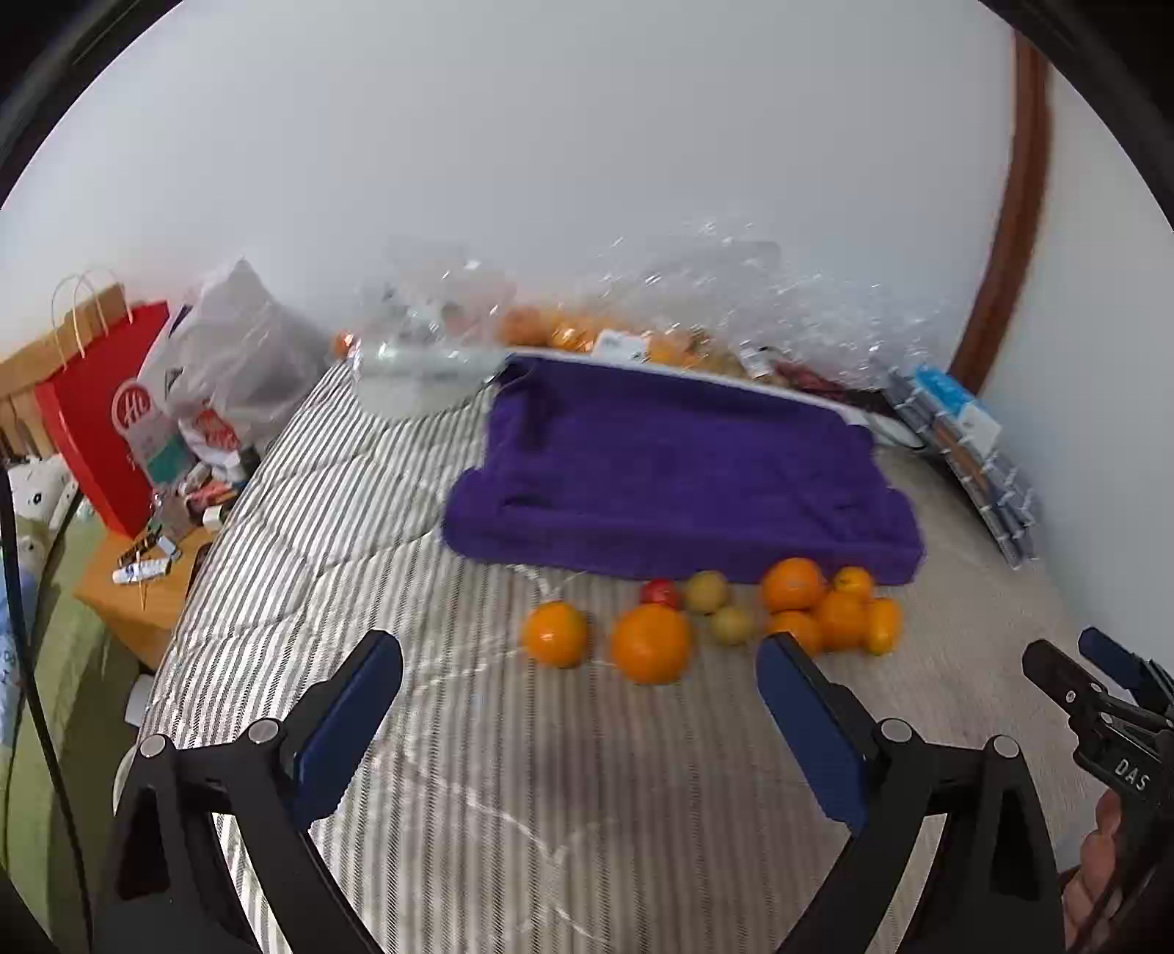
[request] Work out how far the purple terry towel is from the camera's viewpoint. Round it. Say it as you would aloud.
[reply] thirteen inches
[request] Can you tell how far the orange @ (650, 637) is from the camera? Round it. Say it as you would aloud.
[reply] eight inches
